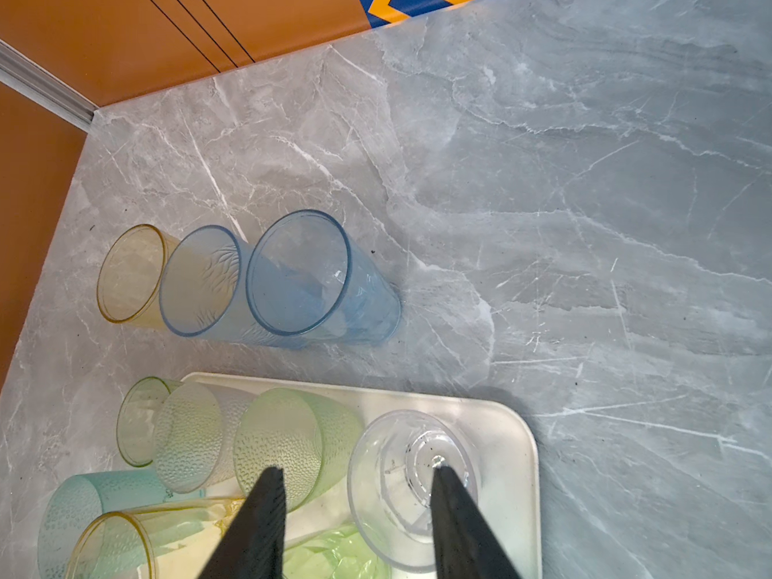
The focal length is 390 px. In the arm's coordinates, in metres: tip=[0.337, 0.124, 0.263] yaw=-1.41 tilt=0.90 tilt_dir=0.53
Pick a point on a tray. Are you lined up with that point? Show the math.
Tray: pixel (493, 426)
Going straight down, the gripper lands at: (489, 438)
Offset right in the image ≈ 0.003 m
Offset up in the image ≈ 0.009 m
Image right, in the arm's axes = (cos(yaw), sin(yaw)) = (cos(-1.41), sin(-1.41)) = (0.160, -0.987)
Image up, in the arm's axes = (-sin(yaw), cos(yaw)) = (0.987, 0.160)
Move = offset right × image right + offset up × image up = 0.003 × (0.160, -0.987) + 0.009 × (0.987, 0.160) = (0.009, -0.002) m
New position = tip + move = (0.337, 0.124) + (0.009, -0.002) = (0.346, 0.122) m
Distance to move = √(0.009² + (-0.002)²) = 0.009 m
Lined up (within 0.02 m)? 0.009 < 0.02, so yes
